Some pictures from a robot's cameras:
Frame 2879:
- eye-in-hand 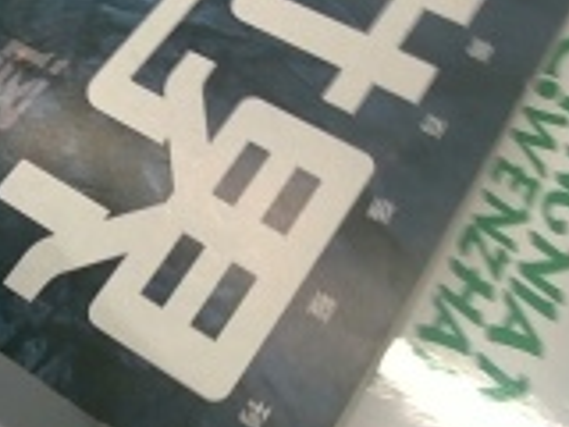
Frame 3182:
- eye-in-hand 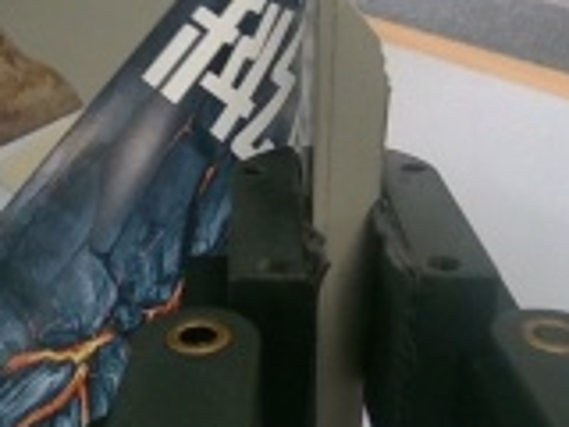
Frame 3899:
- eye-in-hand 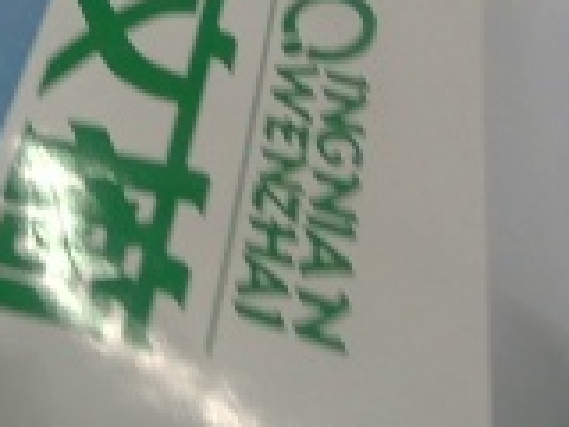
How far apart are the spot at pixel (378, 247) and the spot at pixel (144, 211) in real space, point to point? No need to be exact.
0.03 meters
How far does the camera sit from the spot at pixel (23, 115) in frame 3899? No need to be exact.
0.12 meters
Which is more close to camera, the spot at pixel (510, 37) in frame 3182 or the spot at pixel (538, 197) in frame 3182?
The spot at pixel (538, 197) in frame 3182
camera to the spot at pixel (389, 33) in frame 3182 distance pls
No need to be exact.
0.53 meters
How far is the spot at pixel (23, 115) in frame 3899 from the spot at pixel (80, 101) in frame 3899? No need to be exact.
0.01 meters
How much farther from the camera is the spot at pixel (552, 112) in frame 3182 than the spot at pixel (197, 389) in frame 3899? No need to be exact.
0.34 meters
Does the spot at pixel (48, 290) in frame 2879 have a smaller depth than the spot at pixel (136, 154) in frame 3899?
Yes
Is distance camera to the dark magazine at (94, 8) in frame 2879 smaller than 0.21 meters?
Yes
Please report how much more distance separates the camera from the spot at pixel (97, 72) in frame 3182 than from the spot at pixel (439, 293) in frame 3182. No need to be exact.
0.27 meters
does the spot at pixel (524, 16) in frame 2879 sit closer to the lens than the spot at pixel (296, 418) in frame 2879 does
No
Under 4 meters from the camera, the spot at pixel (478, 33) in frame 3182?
Yes
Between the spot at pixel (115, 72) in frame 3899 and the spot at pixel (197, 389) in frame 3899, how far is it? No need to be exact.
0.05 meters
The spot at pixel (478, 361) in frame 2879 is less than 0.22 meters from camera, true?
Yes
